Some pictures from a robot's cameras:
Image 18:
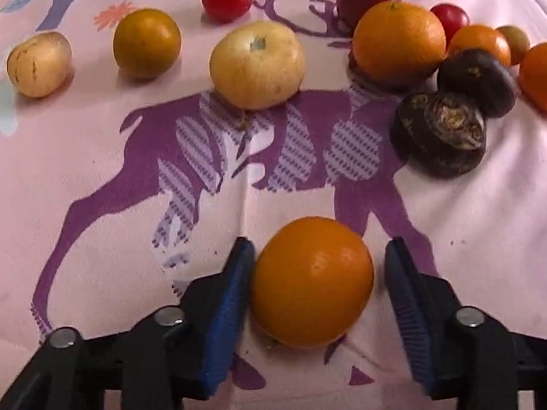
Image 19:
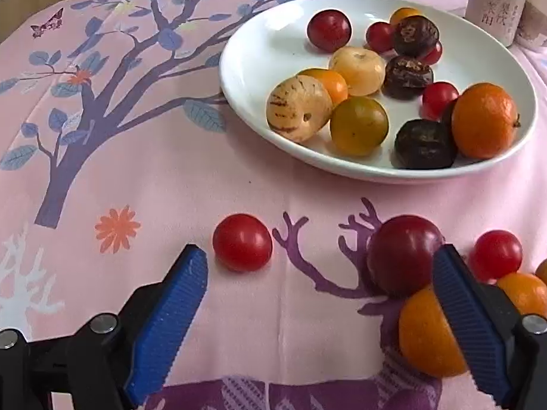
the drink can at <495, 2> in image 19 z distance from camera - 13.1 in.
